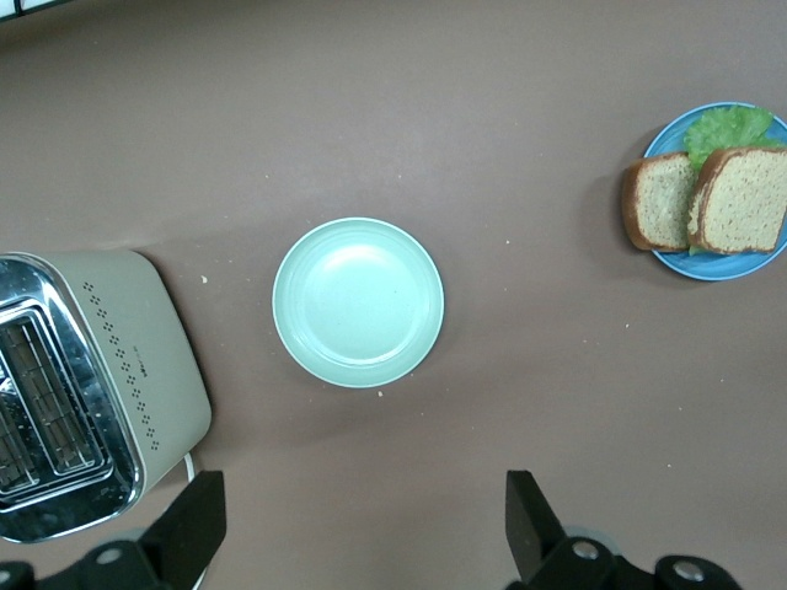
Prompt: What is the fingertip distance to the mint-green plate @ (x=357, y=288)?
Response: 40.8 cm

Prompt: Camera view: the toaster @ (x=105, y=406) left or right of the gripper?
Response: left

Prompt: What's the approach-axis offset to the toaster @ (x=105, y=406) from the fingertips?
Response: 23.5 cm

